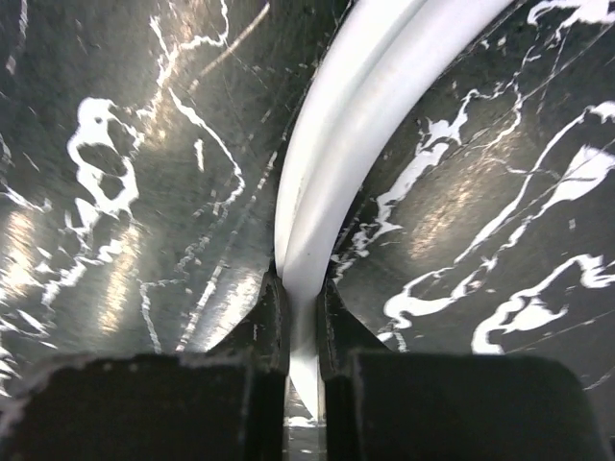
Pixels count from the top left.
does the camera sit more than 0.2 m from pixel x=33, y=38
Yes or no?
no
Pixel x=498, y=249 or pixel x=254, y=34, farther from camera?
Farther: pixel x=498, y=249
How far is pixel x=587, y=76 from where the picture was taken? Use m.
0.103 m from the camera.
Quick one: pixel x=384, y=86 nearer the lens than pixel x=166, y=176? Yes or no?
yes
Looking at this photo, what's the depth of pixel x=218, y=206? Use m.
It's 0.137 m away.
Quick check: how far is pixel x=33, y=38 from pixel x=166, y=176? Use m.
0.054 m or so.
